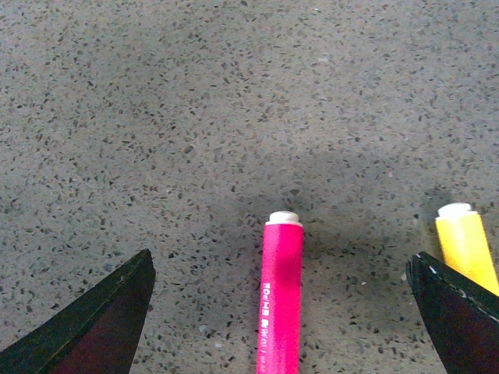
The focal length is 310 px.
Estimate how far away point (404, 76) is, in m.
0.148
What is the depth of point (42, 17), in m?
0.166
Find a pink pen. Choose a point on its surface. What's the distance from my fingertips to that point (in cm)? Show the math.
Where the fingertips would meet: pixel (274, 260), depth ≈ 10.0 cm
Pink pen: pixel (277, 358), depth ≈ 10.9 cm
Forward = object depth - fingertip depth = 10.9 - 10.0 = 0.9 cm
Right of the fingertips ≈ 0.2 cm
Down from the fingertips ≈ 3.7 cm
Total distance = √(forward² + right² + down²) = √(0.9² + 0.2² + 3.7²) = 3.8 cm
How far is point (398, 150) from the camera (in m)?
0.138
